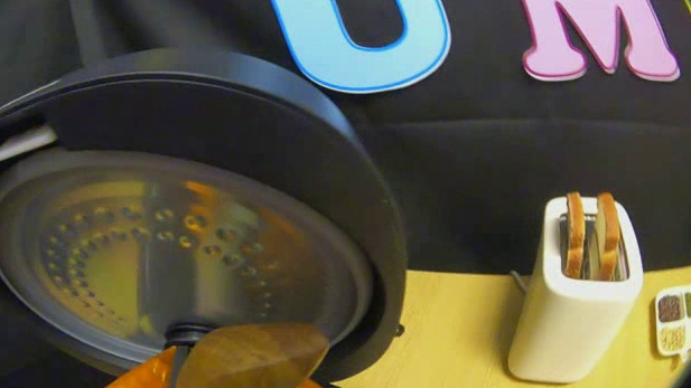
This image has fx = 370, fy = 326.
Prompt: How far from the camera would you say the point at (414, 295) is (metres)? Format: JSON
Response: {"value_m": 0.572}

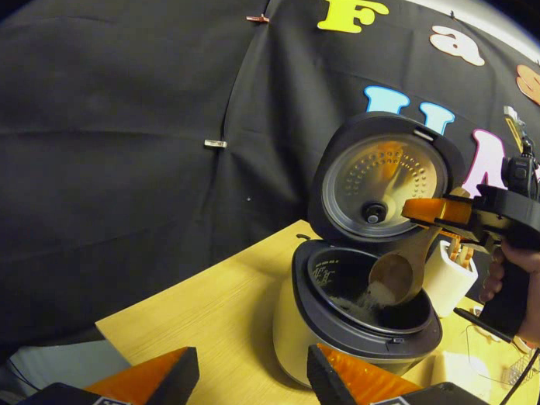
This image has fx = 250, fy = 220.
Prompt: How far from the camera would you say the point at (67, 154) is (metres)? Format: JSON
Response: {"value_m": 0.468}

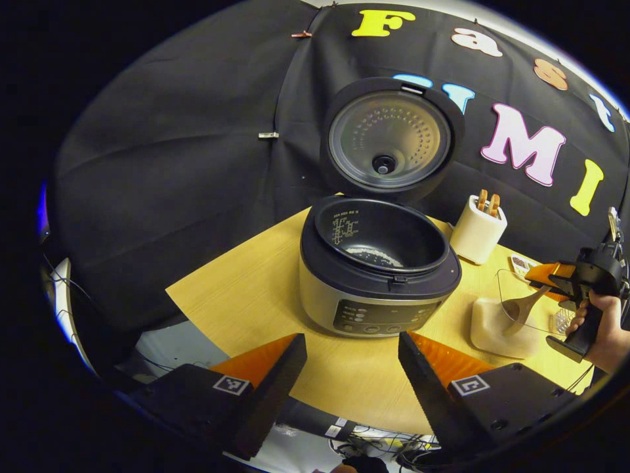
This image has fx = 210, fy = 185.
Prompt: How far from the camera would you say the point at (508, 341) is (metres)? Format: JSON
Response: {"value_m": 0.184}

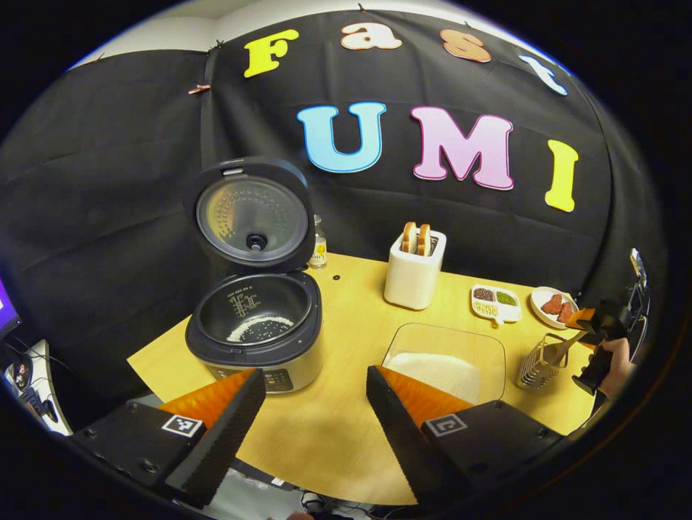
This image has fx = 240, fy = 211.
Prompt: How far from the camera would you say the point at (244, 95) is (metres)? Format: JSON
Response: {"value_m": 0.738}

